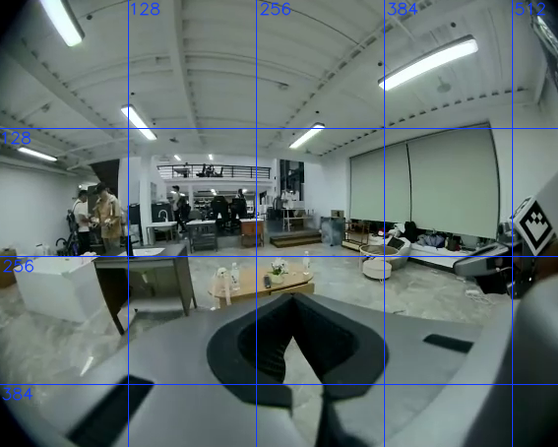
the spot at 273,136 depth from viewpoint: 3.43 metres
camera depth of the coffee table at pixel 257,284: 1.24 metres
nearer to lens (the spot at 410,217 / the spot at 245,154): the spot at 410,217
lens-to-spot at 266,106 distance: 2.22 metres
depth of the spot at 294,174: 6.18 metres
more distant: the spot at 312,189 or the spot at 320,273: the spot at 312,189
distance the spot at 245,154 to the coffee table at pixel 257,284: 3.84 metres
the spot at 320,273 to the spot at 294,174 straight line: 4.84 metres
